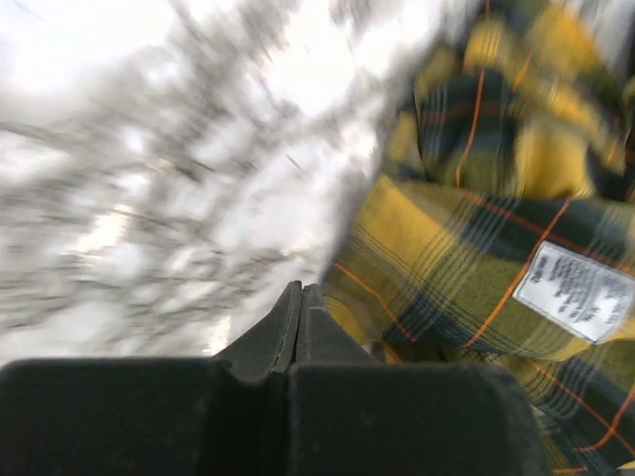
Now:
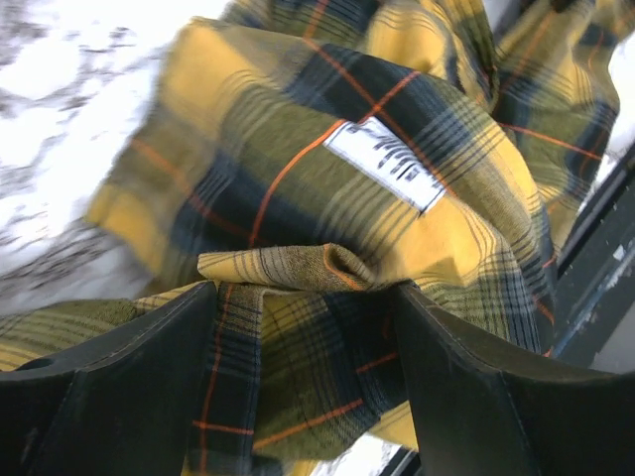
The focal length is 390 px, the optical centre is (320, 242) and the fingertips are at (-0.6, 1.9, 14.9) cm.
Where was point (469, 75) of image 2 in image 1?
[603, 134]
